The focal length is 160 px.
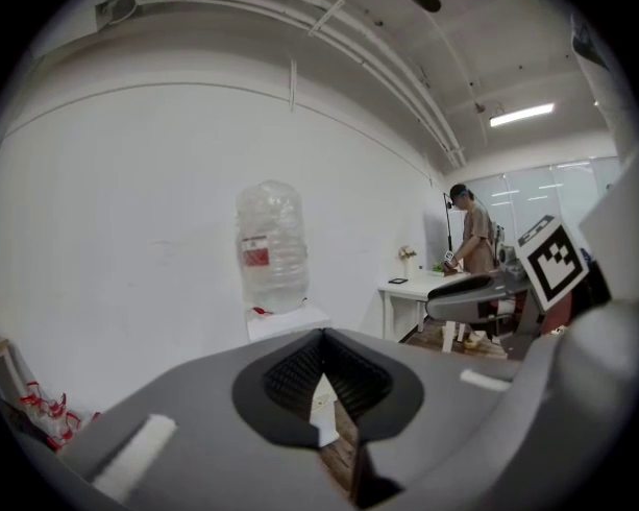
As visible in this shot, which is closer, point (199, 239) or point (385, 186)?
point (199, 239)

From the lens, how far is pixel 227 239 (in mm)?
630

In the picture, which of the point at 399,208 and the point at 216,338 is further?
the point at 399,208

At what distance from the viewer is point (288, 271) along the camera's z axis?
0.53 metres

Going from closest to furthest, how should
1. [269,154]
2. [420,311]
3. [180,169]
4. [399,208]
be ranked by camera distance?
[180,169] < [269,154] < [399,208] < [420,311]

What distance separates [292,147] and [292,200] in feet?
1.70

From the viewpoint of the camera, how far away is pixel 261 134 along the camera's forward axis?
704 mm

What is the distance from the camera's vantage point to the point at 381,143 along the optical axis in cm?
135.0

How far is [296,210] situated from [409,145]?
91.27 inches

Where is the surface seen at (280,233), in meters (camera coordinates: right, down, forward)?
(-0.129, -0.075, 0.512)

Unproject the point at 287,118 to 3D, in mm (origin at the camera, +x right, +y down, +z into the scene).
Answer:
(-201, -870, 790)

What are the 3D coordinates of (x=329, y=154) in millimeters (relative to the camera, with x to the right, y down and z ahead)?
(74, -691, 965)

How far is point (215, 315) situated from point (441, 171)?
14.604 ft

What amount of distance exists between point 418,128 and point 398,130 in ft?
4.07

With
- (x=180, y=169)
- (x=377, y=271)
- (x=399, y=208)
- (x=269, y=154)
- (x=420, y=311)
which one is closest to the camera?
(x=180, y=169)

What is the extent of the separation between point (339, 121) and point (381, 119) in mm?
852

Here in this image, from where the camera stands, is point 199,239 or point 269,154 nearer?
point 199,239

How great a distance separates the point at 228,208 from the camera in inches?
24.84

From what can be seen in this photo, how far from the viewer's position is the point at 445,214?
2.60 m

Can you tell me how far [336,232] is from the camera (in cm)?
96.8

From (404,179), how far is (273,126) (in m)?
1.51

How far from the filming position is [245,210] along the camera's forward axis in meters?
0.49

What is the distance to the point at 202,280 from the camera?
1.854 feet
